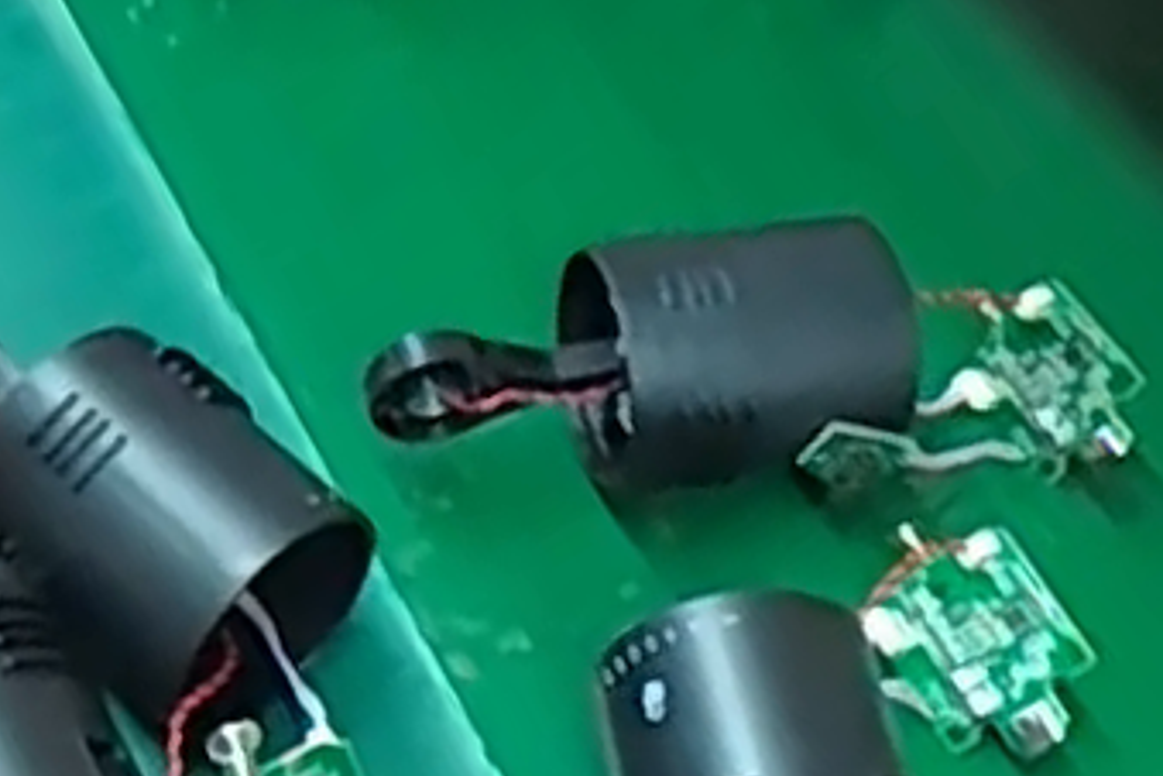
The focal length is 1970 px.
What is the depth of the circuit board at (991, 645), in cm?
41.5
